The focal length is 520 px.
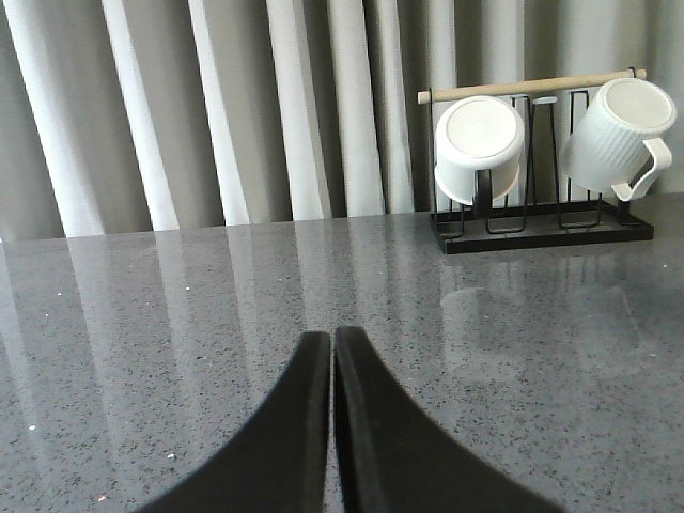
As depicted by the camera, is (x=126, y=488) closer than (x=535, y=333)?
Yes

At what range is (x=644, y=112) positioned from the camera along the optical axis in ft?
1.683

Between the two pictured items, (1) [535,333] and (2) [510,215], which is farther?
(2) [510,215]

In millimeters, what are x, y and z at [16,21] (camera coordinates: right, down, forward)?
(-450, -291, 728)

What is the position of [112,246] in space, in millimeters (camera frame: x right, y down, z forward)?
(-330, 19, 756)

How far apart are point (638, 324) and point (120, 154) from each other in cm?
73.2

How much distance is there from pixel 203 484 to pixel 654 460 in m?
0.290

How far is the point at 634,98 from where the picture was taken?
1.713 feet

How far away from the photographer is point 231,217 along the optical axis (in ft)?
2.645

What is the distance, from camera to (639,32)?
26.33 inches

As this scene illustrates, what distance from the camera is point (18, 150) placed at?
810mm

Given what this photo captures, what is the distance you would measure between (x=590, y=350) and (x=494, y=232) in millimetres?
251

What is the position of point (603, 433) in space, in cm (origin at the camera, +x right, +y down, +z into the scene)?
(14.7, 11.3, 29.8)

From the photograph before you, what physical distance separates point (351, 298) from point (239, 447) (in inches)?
17.00

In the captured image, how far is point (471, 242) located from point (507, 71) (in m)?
0.241

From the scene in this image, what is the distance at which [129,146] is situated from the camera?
823 millimetres

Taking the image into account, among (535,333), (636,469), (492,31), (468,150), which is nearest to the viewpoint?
(636,469)

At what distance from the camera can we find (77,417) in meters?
0.364

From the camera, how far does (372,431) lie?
0.243ft

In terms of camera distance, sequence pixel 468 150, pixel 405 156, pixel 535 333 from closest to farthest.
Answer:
pixel 535 333 < pixel 468 150 < pixel 405 156

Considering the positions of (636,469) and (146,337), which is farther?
(146,337)

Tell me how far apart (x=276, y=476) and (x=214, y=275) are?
55.7 cm

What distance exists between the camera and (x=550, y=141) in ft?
2.181
